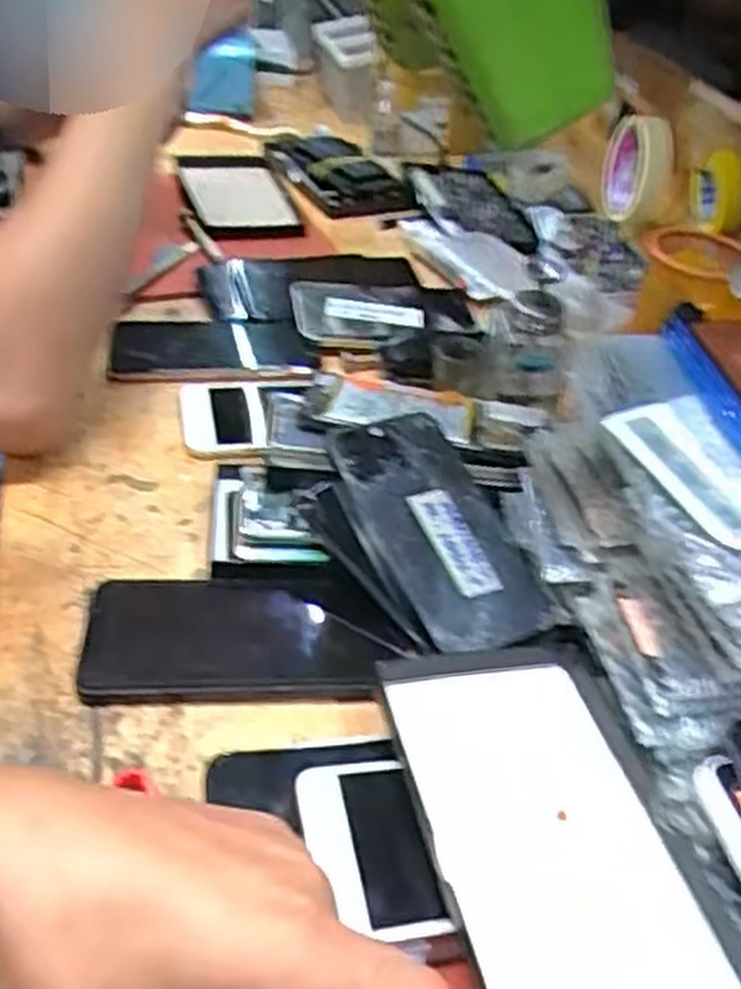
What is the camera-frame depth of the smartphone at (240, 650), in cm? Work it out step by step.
Edge pixels: (80, 651), (407, 644)
True size across the view ~ 17.4 cm
Size in the image = sqrt((407 - 80)**2 + (651 - 644)**2) = 327 px
Focal length ~ 890 px
Distance = focal length * true size / size in the image = 890 * 17.4 / 327 = 47.4 cm
